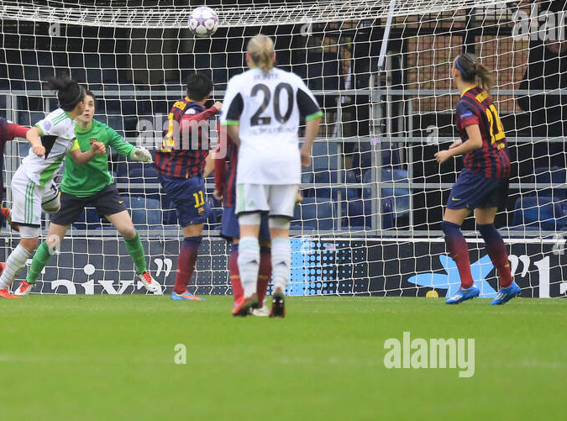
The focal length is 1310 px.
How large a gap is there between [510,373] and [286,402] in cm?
127

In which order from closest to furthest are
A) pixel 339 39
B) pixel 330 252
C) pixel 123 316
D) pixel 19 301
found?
pixel 123 316
pixel 19 301
pixel 330 252
pixel 339 39

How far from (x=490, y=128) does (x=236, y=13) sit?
591 cm

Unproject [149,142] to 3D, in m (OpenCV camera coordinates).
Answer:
(-1.61, -0.82, 15.71)

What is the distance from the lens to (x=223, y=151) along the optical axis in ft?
28.4

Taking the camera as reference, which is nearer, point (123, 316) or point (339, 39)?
point (123, 316)

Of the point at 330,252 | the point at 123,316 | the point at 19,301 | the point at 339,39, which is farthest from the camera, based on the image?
the point at 339,39

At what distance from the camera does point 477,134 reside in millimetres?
9674

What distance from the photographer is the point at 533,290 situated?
14532mm

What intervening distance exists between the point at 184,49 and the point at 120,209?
7.22 metres

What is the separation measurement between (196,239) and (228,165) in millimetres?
2290

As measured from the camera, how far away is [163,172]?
1111 centimetres

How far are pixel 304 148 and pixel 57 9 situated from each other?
660cm

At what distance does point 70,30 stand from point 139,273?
23.5 ft

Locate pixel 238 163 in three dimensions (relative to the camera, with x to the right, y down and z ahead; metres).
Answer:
(-0.27, -0.29, 8.01)

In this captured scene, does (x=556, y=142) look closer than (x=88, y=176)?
No

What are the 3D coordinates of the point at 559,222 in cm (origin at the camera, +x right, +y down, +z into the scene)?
(326, 14, 1591)

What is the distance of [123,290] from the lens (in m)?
14.0

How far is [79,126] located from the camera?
34.0ft

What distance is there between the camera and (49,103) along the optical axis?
16.4m

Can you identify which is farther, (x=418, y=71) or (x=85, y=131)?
(x=418, y=71)

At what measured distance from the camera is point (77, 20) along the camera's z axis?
13.8 metres

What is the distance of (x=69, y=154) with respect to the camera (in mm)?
10468
